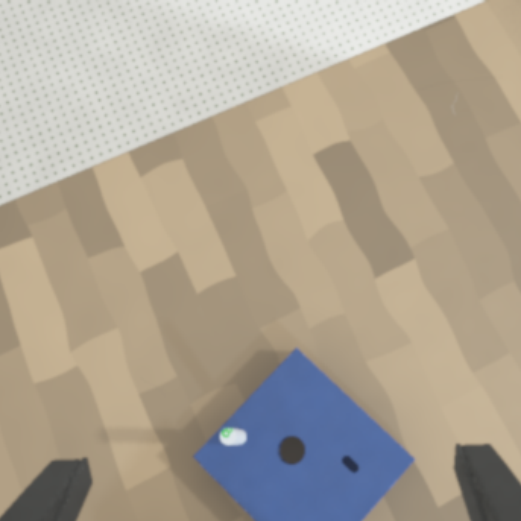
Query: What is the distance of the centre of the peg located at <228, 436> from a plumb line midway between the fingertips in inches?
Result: 1.1 inches
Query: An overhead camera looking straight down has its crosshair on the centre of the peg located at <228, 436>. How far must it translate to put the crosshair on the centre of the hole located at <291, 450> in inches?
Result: 0.9 inches
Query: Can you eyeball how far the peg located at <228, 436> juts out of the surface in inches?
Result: 1.2 inches
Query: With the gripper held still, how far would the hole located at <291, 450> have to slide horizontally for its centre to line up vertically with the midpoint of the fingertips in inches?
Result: 0.2 inches
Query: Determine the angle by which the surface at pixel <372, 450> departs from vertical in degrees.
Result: 90 deg
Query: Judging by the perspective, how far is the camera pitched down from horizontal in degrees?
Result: 73 deg
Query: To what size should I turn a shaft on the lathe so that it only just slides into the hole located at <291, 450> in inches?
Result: 0.5 inches
